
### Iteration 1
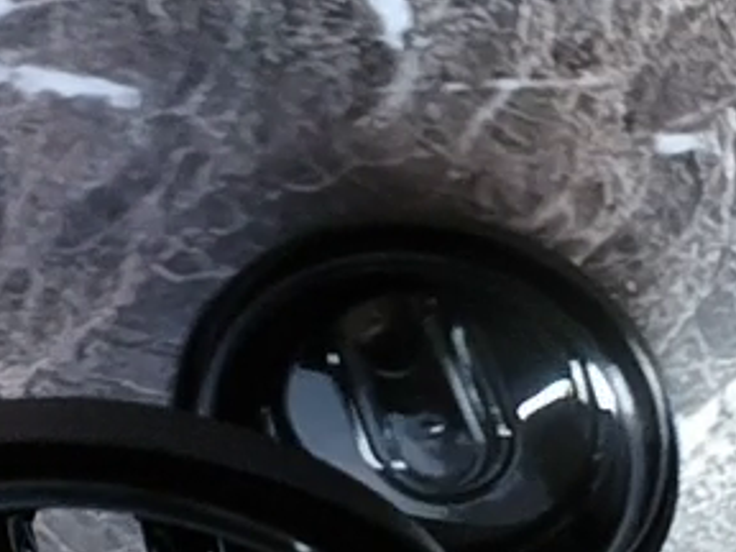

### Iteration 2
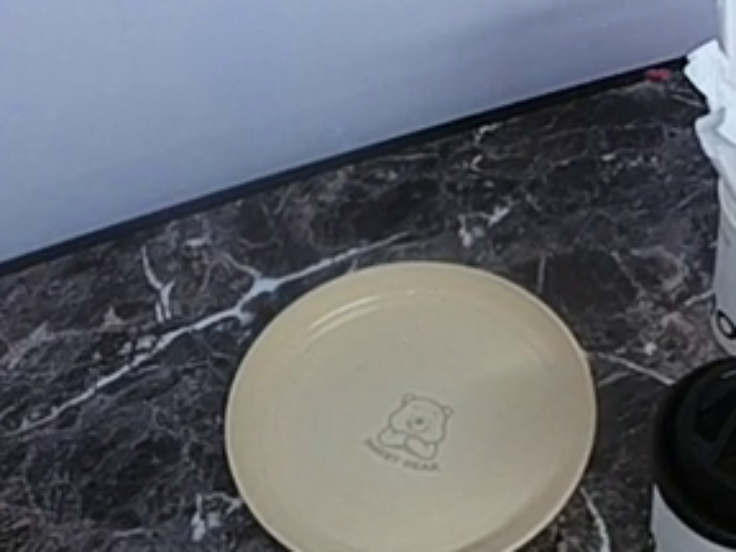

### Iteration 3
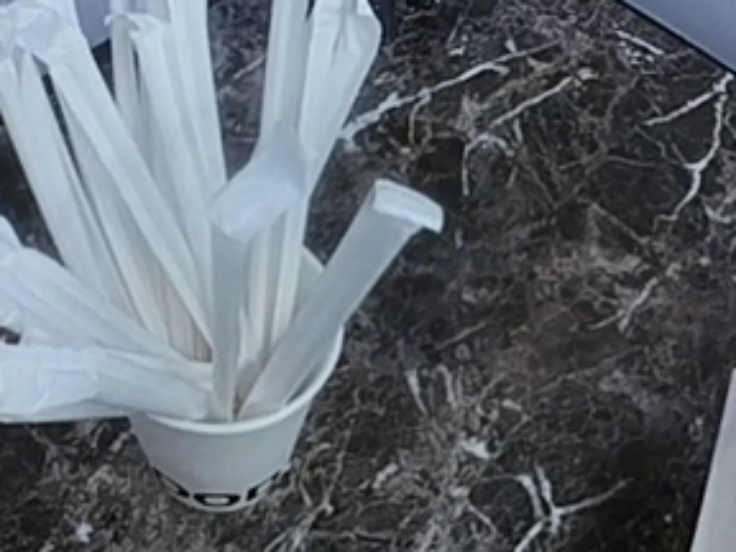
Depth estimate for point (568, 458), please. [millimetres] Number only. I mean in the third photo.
410

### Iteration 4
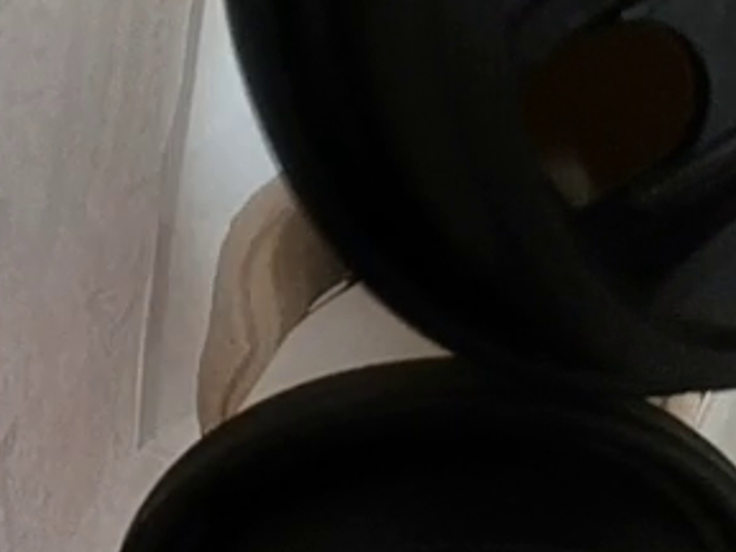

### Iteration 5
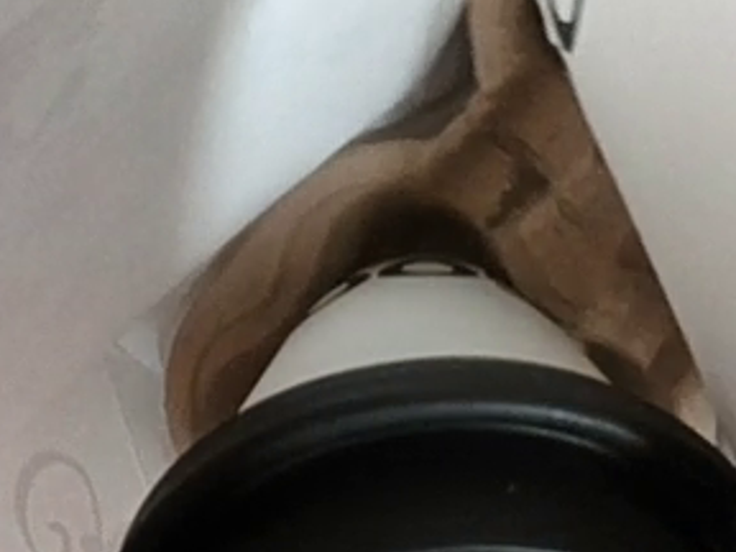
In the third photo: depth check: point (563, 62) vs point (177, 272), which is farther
point (563, 62)
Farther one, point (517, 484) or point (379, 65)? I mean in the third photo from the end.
point (379, 65)
